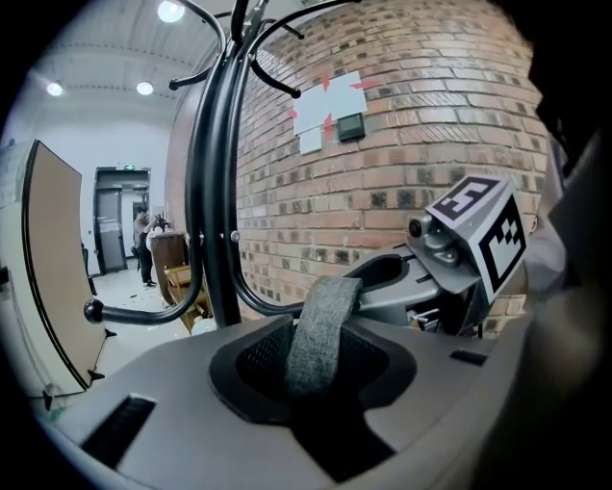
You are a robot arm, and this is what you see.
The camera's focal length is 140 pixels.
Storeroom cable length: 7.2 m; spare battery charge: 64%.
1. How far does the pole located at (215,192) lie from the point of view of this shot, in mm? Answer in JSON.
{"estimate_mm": 124}
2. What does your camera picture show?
It shows a wide-angle indoor view of a black hooked stand by a brick wall, with grey equipment close to the camera and a person in the background.
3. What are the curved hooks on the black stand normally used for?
They are normally used for hanging things such as coats, hats or bags.
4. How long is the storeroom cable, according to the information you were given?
The storeroom cable is 7.2 m long.
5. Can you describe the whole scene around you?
A black stand with curved hooks rises in front of a brick wall, with a grey device and a fabric strap in the foreground. On the right is a part with black-and-white square markers on it. To the left, the room opens towards a doorway, where a person is standing near some furniture under ceiling lights.
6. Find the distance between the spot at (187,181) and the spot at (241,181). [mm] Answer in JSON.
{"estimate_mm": 742}
